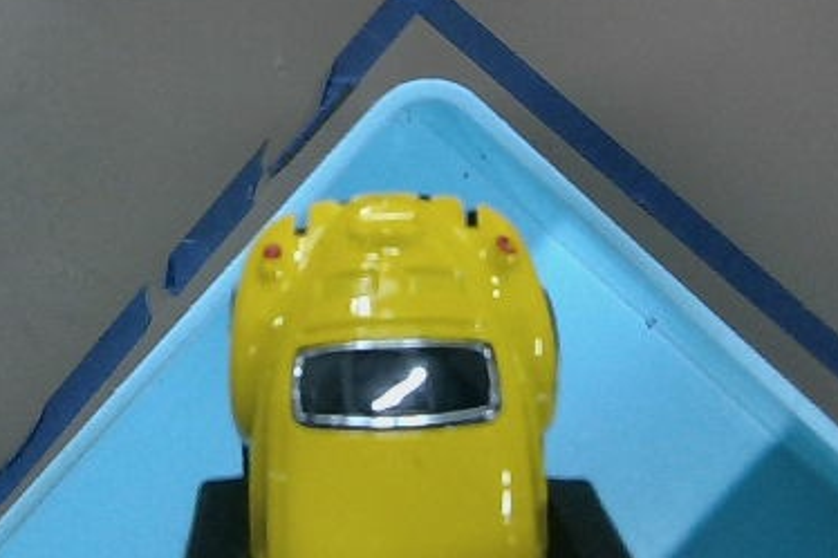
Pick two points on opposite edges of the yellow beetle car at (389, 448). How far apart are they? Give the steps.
Actual size ≈ 4.1 cm
Endpoints: (247, 448), (541, 448)
Apparent size = 541 − 247 = 294 px
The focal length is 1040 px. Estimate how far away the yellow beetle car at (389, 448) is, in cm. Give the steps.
Depth = focal length × actual size / apparent size = 1040 × 4.1 / 294 = 14.5 cm
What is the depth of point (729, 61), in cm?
30.5
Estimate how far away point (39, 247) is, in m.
0.32
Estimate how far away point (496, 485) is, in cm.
13.7
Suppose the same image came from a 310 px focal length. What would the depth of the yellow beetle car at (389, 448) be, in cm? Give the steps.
Depth = focal length × actual size / apparent size = 310 × 4.1 / 294 = 4.3 cm
